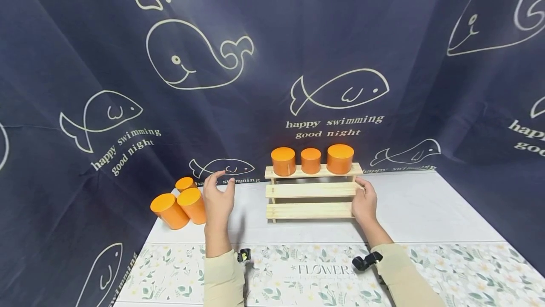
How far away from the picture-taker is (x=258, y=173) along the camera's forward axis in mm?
733

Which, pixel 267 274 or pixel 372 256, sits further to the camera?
pixel 267 274

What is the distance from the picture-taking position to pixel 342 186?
24.40 inches

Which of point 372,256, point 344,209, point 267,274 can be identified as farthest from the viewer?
point 344,209

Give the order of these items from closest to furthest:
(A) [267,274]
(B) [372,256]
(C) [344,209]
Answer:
(B) [372,256] → (A) [267,274] → (C) [344,209]

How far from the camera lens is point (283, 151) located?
0.60 m

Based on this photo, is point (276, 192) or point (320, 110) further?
point (276, 192)

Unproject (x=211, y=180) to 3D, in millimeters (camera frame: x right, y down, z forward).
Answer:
(-145, 76, 514)

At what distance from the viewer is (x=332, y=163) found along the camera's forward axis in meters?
0.60

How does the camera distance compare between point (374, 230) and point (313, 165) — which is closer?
point (374, 230)

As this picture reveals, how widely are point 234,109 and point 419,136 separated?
54.9cm

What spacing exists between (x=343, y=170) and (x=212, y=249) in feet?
1.40

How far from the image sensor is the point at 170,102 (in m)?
0.52

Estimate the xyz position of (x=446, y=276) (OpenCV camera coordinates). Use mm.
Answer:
(412, 314, 462)

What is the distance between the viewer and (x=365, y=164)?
70.1 centimetres

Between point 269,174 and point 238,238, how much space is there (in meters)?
0.23

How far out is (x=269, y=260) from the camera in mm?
539

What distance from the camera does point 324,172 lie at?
62.0 cm

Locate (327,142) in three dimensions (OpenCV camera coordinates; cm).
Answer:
(18.1, -3.7, 60.8)

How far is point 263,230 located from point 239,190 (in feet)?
0.69

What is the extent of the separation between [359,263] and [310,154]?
32.0cm

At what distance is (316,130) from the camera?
56.7 centimetres

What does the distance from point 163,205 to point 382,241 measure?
59.4 centimetres
